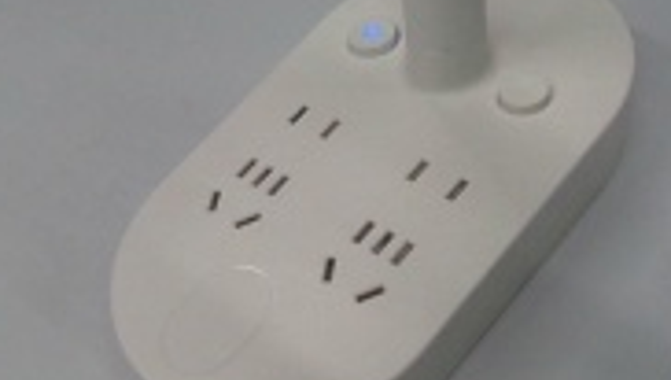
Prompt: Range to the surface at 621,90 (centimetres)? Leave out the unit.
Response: 23.7

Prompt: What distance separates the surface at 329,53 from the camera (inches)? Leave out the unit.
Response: 10.4

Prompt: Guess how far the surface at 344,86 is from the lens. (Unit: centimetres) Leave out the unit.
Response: 25.5

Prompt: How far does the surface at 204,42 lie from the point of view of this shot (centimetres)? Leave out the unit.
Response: 32.7

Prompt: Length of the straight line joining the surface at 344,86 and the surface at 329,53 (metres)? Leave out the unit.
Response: 0.016

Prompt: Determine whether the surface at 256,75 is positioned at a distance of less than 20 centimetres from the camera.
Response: no

